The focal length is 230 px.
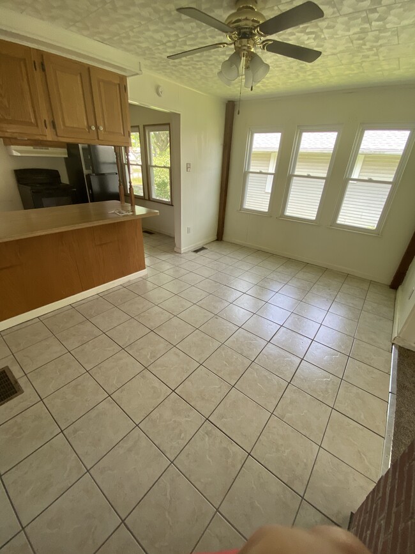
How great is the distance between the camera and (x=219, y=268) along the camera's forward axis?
12.6 feet

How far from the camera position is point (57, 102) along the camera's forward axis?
2094mm

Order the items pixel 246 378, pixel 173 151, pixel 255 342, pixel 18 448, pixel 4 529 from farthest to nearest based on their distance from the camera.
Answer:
pixel 173 151 > pixel 255 342 > pixel 246 378 > pixel 18 448 > pixel 4 529

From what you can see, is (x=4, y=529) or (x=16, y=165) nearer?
(x=4, y=529)

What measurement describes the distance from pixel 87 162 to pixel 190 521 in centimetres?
483

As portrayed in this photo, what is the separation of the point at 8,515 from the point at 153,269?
9.37ft

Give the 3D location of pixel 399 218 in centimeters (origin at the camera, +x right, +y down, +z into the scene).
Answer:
(264, -80, 319)

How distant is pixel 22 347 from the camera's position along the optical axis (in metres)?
2.11

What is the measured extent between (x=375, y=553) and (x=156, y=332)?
6.55ft

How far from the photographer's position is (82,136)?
2.32 meters

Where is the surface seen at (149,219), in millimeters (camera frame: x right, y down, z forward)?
(-1341, -1334, 5402)

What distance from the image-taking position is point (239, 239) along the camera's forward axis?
484cm

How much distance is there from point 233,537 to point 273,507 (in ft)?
0.81

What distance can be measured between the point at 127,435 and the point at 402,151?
14.0 ft

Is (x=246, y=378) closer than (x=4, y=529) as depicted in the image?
No

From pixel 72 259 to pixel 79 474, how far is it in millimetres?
2030

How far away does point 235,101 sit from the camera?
399 cm

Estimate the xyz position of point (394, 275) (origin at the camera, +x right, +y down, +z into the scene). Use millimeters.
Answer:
(2724, -19, 3395)

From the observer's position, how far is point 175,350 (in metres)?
2.17

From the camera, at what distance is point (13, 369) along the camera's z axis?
74.6 inches

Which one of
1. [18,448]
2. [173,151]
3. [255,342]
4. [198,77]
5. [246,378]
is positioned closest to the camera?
[18,448]

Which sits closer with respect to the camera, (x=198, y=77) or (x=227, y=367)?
(x=227, y=367)

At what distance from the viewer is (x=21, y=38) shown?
5.95ft
